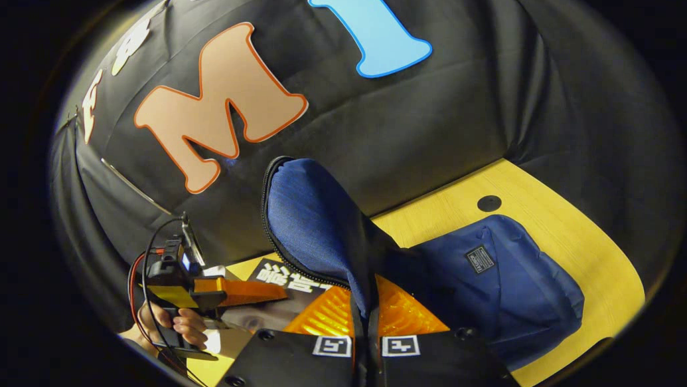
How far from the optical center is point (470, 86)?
1.073ft

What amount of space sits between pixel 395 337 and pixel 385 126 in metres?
0.39

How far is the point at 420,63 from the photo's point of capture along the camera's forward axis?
31.0cm

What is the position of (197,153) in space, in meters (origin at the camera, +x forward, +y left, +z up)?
(0.368, 0.317, 0.093)

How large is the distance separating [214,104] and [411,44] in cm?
39.6

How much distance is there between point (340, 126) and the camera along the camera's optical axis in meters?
0.38

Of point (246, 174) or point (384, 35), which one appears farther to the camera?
point (246, 174)

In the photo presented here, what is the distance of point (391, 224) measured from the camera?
0.48 m

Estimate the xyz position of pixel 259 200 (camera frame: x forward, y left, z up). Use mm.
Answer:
(473, 200, -19)

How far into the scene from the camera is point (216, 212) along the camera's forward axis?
0.48 meters

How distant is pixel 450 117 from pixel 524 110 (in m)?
0.22

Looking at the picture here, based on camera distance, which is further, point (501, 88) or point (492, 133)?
point (492, 133)

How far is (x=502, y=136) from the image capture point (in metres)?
0.39

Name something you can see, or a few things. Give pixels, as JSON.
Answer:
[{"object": "dark-covered book", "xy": [282, 279]}, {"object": "yellow table", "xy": [573, 242]}]

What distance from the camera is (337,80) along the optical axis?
1.096 ft

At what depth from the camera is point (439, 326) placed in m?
0.07

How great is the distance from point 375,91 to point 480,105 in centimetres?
23.5

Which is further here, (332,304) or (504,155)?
(504,155)
